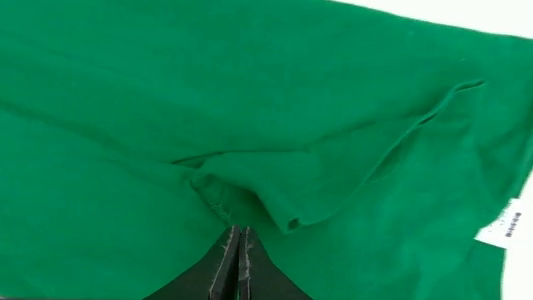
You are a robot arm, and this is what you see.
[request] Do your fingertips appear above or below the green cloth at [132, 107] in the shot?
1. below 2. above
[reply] 1. below
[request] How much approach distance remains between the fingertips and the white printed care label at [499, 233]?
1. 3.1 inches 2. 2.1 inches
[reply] 2. 2.1 inches
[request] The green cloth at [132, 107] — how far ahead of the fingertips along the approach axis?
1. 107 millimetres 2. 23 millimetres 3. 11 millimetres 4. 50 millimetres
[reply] 1. 107 millimetres
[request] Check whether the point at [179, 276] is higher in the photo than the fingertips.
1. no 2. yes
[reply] 1. no
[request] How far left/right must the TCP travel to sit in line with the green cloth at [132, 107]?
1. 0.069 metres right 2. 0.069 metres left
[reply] 2. 0.069 metres left
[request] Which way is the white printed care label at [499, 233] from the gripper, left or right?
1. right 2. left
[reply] 1. right
